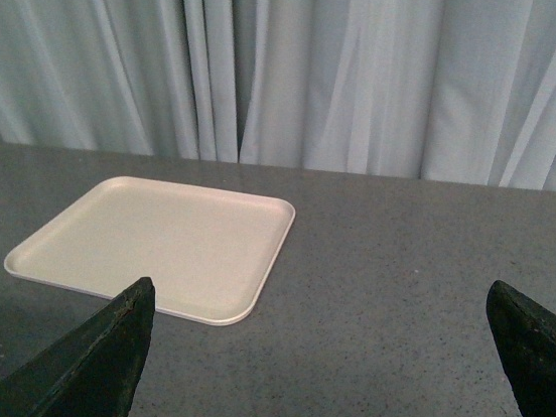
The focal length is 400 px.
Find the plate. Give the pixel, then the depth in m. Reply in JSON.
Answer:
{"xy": [158, 241], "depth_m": 0.512}

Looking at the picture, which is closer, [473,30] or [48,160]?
[473,30]

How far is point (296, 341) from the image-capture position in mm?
376

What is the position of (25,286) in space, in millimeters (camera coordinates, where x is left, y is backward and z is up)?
(277, -445, -86)

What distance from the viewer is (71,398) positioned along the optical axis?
0.068 metres

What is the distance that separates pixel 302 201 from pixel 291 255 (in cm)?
12.4

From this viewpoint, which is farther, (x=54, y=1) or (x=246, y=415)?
(x=54, y=1)

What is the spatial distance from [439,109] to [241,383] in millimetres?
440

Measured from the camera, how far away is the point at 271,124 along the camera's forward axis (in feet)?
2.126

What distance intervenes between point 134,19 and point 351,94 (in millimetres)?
350

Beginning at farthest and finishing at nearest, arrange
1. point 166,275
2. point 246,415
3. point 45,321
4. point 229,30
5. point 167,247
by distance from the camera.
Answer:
point 229,30 → point 167,247 → point 166,275 → point 45,321 → point 246,415

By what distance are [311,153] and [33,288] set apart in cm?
41.8

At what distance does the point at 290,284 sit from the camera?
1.443 feet

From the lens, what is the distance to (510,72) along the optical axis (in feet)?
1.577

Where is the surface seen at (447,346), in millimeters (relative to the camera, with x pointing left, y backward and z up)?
(-157, -366, -128)

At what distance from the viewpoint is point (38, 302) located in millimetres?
425

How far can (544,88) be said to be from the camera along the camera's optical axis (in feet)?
1.599

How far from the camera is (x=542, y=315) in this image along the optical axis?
3.23 inches
